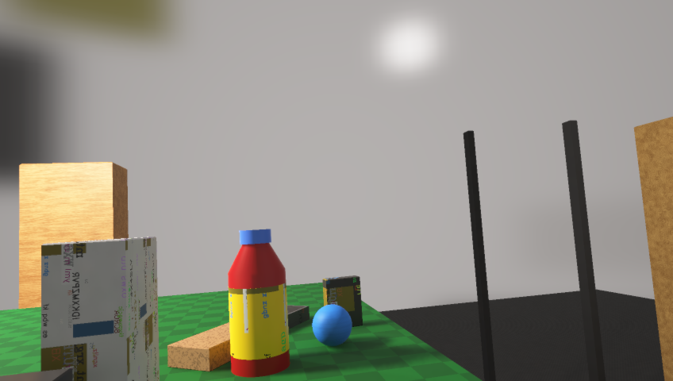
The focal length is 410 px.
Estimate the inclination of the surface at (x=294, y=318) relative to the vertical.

Approximately 0 degrees.

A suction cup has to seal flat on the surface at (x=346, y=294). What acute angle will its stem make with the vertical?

Approximately 90 degrees.

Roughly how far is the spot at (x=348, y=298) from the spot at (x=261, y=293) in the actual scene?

Approximately 176 mm.

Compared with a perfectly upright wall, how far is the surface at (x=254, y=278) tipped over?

Approximately 1 degree.

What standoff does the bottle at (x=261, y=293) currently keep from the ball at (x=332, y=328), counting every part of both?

Approximately 38 mm.

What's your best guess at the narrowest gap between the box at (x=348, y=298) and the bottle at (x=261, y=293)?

Approximately 106 mm.

